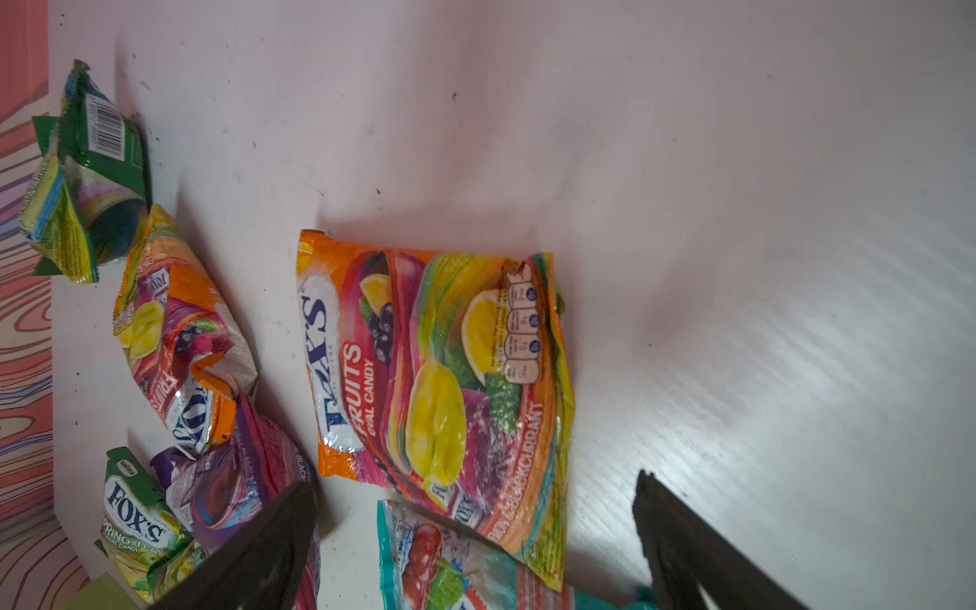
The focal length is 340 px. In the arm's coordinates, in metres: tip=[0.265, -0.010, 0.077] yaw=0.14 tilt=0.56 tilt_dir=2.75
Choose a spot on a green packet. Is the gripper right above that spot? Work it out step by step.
Green packet: pixel (83, 212)
Spot straight below the gripper: (515, 426)
Error right in the image ≈ -0.294 m
Error up in the image ≈ 0.080 m
Image right, in the arm's axes = (cos(yaw), sin(yaw)) = (cos(0.14), sin(0.14)) = (0.990, 0.140)
Image up, in the arm's axes = (-sin(yaw), cos(yaw)) = (-0.140, 0.990)
Move = error right × image right + error up × image up = -0.294 × (0.990, 0.140) + 0.080 × (-0.140, 0.990) = (-0.302, 0.038) m
Target = tip + move = (0.265, -0.010) + (-0.302, 0.038) = (-0.037, 0.028) m
Length of the move = √((-0.302)² + 0.038²) = 0.304 m
Lined up (within 0.02 m)? 0.304 ≥ 0.02, so no
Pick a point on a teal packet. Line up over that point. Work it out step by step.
Teal packet: pixel (442, 570)
Spot straight below the gripper: (515, 426)
Error right in the image ≈ -0.039 m
Error up in the image ≈ -0.088 m
Image right, in the arm's axes = (cos(yaw), sin(yaw)) = (cos(0.14), sin(0.14)) = (0.990, 0.140)
Image up, in the arm's axes = (-sin(yaw), cos(yaw)) = (-0.140, 0.990)
Move = error right × image right + error up × image up = -0.039 × (0.990, 0.140) + (-0.088) × (-0.140, 0.990) = (-0.026, -0.093) m
Target = tip + move = (0.265, -0.010) + (-0.026, -0.093) = (0.239, -0.103) m
Length of the move = √((-0.026)² + (-0.093)²) = 0.097 m
Lined up before moving (within 0.02 m)? 0.097 ≥ 0.02, so no
